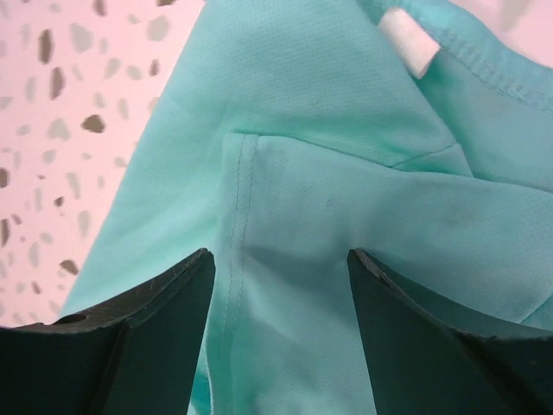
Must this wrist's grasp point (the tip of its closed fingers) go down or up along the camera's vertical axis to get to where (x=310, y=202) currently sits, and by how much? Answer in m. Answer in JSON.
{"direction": "up", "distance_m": 0.022}

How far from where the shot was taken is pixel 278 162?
14.8 centimetres

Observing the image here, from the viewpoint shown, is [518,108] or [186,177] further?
[186,177]

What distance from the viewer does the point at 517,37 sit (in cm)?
11.5

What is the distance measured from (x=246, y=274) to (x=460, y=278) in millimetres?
95

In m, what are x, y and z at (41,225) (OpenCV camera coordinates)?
(-0.179, 0.009, 0.248)

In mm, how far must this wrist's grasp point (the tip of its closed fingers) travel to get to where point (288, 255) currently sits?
11

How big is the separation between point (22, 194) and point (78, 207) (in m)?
0.062

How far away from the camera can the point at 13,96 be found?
232mm

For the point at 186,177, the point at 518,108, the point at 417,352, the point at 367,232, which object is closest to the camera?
the point at 417,352

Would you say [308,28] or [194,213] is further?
[194,213]

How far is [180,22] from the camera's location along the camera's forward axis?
167mm

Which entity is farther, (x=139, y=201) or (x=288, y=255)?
(x=139, y=201)

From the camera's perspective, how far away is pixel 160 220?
0.615ft

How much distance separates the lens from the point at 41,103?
8.73 inches

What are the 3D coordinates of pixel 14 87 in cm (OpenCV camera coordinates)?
(-18.5, -8.6, 23.1)

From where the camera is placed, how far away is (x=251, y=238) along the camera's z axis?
16.1 cm

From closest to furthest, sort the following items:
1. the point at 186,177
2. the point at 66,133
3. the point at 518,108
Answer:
the point at 518,108
the point at 186,177
the point at 66,133

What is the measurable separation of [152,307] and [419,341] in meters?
0.062

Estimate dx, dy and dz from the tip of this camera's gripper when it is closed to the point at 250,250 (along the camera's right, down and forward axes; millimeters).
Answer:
(-15, 0, 14)

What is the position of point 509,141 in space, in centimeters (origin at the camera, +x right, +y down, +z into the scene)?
(7.8, -2.5, 11.6)

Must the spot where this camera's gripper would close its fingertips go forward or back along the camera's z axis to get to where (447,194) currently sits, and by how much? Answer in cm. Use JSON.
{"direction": "back", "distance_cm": 2.1}

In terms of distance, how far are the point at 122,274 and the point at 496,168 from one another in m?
0.203

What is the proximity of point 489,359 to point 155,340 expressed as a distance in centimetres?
7.0

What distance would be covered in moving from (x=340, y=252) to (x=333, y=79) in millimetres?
73

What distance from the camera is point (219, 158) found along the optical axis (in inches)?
6.23

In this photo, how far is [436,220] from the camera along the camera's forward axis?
133 millimetres
